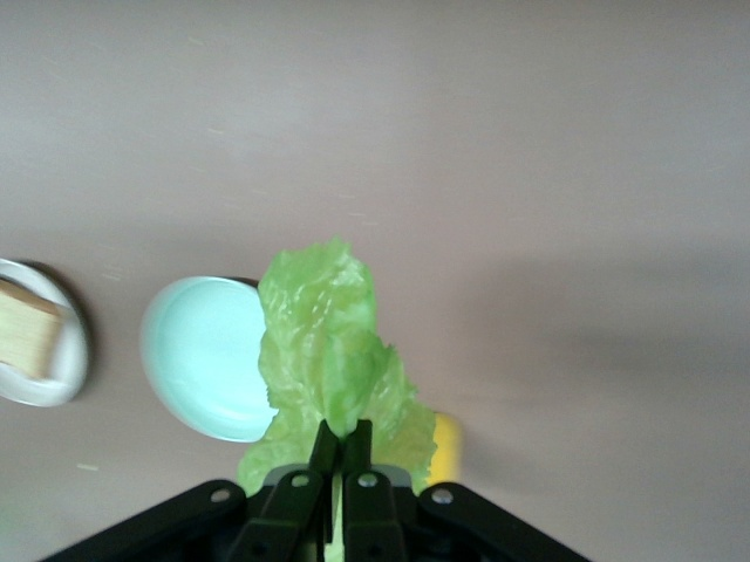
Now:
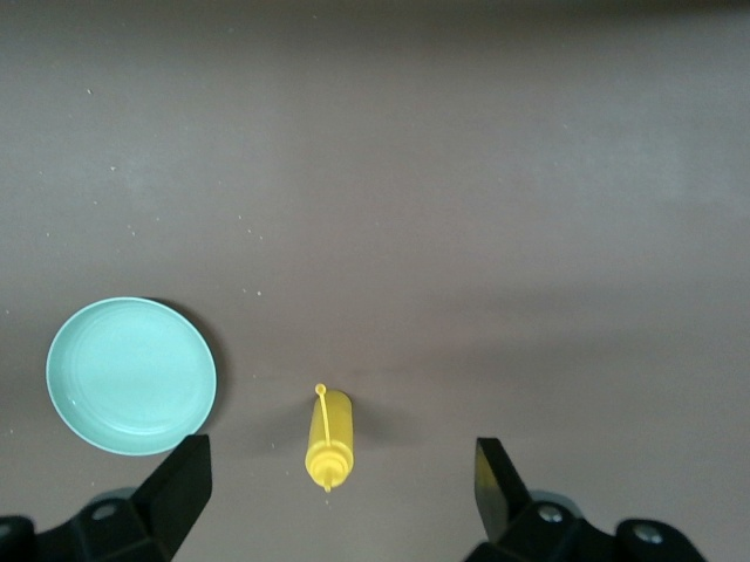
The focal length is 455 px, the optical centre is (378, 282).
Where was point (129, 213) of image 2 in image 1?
[229, 185]
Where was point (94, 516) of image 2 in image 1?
on the gripper
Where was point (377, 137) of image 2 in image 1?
[536, 98]
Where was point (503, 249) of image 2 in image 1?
[706, 269]
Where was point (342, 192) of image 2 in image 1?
[478, 173]
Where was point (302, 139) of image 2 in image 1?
[432, 100]
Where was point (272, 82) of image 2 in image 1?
[399, 22]
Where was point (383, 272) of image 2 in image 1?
[521, 281]
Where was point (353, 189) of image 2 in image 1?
[493, 169]
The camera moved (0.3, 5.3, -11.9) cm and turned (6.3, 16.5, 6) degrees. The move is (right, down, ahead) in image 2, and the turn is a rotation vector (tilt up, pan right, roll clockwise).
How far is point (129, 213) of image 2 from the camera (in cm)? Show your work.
Same point in image 1: (229, 185)
Lens distortion: small
With the camera's turn undone = (229, 185) rotated by (-6.3, -16.5, -6) degrees = (60, 251)
Disparity in x = 60 - 129 = -69 px
Pixels from centre = 60 - 378 = -318 px
Depth = (focal length · move right - pixels from centre · move ahead) / disparity = (455 · 0.3 - (-318) · (-11.9)) / (-69) = (136.5 - 3784.2) / (-69) = -3647.7 / (-69) = 52.9 cm
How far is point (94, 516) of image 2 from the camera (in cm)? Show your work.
Same point in image 1: it moves with the camera, so can't triangulate
Depth ≈ 10.2 cm
